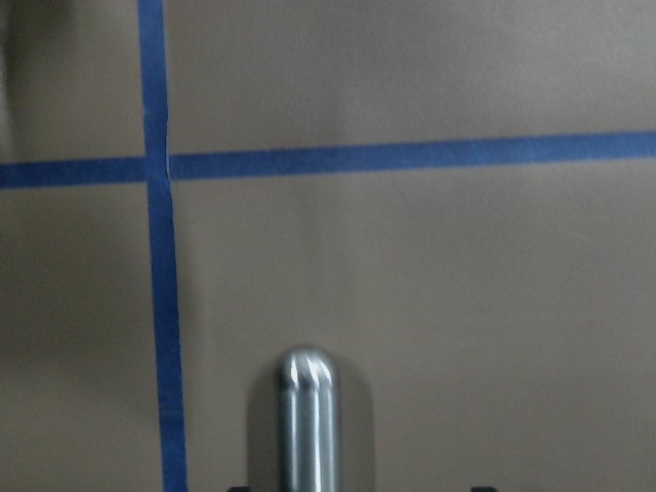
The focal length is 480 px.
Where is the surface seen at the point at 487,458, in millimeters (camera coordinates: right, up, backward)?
(60, -79, -178)

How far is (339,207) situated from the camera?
0.588ft

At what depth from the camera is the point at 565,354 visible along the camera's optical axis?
176 mm

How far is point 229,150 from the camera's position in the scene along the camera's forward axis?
0.593ft

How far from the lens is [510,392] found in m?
0.18

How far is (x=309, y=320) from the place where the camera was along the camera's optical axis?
0.18 m

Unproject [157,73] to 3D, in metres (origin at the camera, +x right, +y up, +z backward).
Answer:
(-0.065, 0.067, -0.182)

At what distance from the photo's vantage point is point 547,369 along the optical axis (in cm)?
17.7

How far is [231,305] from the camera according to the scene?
0.597 ft

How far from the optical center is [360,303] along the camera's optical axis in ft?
0.59

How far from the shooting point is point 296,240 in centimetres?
18.0

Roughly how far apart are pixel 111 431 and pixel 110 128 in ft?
0.38

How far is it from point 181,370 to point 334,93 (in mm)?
120

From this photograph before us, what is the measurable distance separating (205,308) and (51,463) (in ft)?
0.29

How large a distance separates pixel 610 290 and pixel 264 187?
0.439ft

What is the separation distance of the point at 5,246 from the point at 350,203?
135 millimetres

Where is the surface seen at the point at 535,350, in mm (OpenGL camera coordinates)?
(77, -38, -177)

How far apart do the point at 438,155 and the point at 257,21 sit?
0.09m
